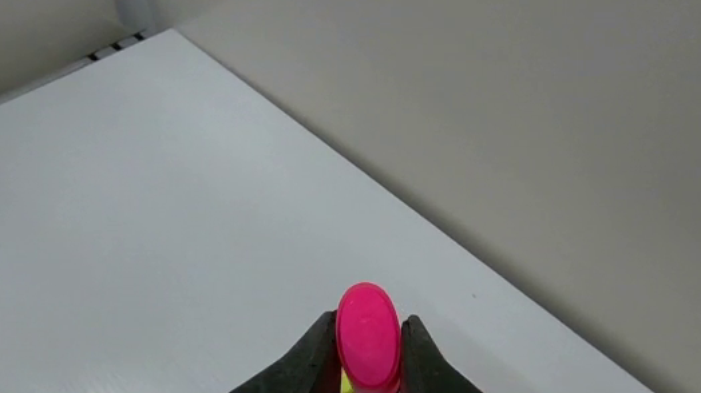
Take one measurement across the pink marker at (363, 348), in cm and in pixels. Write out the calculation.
Actual size ≈ 1.4 cm
Opposite edges: (337, 349), (400, 348)
Size in the image = √((400 - 337)² + (349 - 348)²) = 63 px
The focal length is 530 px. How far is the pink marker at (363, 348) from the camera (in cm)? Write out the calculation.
Distance = focal length × actual size / size in the image = 530 × 1.4 / 63 = 11.8 cm
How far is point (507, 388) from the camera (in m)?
0.410
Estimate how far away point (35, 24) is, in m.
0.542
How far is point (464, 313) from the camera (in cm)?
44.2
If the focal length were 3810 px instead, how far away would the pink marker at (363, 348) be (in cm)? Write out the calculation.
Distance = focal length × actual size / size in the image = 3810 × 1.4 / 63 = 84.7 cm
